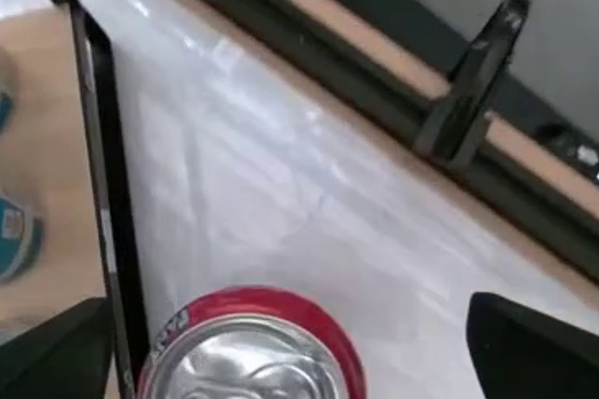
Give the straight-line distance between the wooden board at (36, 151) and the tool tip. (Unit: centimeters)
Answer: 16.9
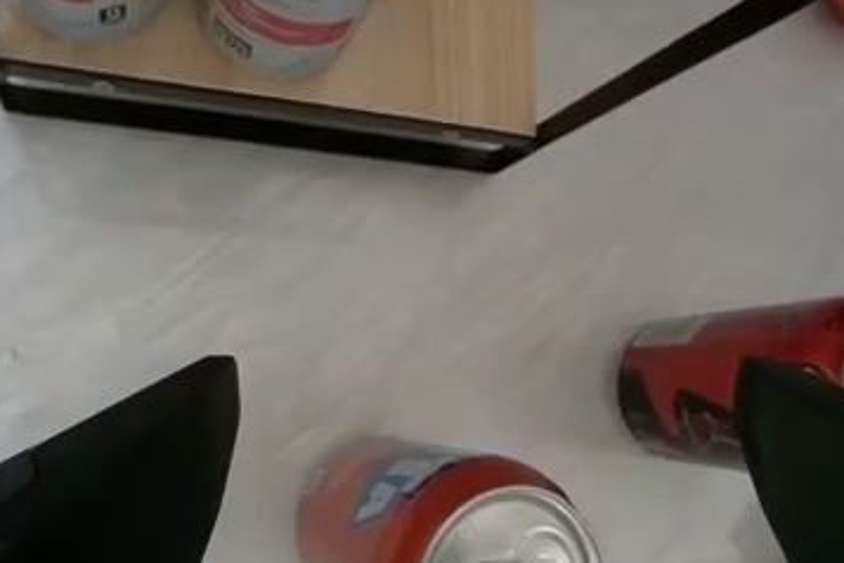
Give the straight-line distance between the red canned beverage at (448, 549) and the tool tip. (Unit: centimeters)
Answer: 9.2
